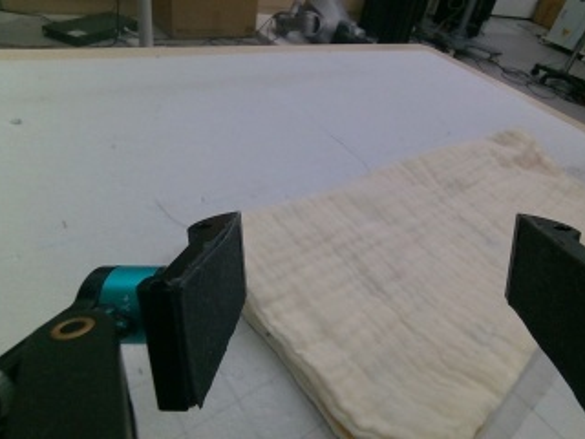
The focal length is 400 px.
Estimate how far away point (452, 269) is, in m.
0.22
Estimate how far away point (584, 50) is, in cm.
360.0
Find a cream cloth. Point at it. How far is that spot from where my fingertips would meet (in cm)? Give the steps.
Where the fingertips would meet: at (372, 245), depth: about 11.4 cm
Cream cloth: at (379, 311), depth: about 18.9 cm
Ahead = object depth - fingertip depth = 18.9 - 11.4 = 7.5 cm
Right of the fingertips: about 1.0 cm
Down from the fingertips: about 3.6 cm
Total distance = sqrt(ahead^2 + right^2 + down^2) = sqrt(7.5^2 + 1.0^2 + 3.6^2) = 8.4 cm
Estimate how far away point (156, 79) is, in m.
0.32
